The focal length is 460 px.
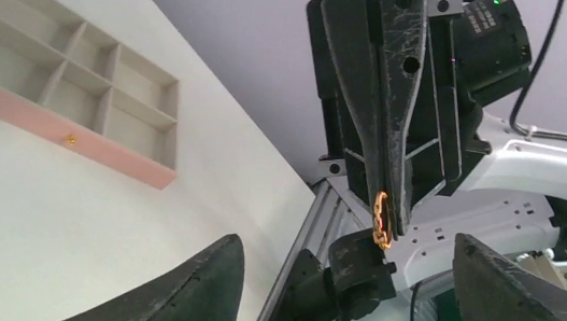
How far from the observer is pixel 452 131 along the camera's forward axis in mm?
234

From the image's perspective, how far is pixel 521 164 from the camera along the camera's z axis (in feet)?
1.245

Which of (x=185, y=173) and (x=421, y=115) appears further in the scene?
(x=185, y=173)

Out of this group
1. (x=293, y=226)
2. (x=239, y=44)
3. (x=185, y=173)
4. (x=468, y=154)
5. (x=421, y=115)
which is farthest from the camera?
(x=239, y=44)

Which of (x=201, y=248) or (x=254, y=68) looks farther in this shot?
(x=254, y=68)

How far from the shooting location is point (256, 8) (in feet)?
2.496

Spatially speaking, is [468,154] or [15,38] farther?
[15,38]

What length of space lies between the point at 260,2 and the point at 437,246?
18.75 inches

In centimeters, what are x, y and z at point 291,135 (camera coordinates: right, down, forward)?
(1.6, -4.5, 84.1)

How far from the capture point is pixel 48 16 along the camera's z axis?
541 mm

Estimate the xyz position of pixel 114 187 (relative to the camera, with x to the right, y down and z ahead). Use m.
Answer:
(-0.167, 0.029, 0.494)

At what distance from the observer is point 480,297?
0.345 ft

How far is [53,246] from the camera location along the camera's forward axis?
0.412 metres

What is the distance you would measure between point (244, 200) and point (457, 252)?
1.729 feet

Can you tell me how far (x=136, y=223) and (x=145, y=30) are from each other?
32.3 centimetres

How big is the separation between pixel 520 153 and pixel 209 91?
0.485m

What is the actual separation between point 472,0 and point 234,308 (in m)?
0.262

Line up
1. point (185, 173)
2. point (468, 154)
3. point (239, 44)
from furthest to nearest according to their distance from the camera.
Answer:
point (239, 44), point (185, 173), point (468, 154)

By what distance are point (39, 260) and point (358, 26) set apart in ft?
1.058

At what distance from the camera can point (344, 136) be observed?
0.786ft

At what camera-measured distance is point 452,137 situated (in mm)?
234

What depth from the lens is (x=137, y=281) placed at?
0.450 m

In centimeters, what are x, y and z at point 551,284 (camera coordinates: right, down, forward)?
(5.7, 2.6, 9.0)
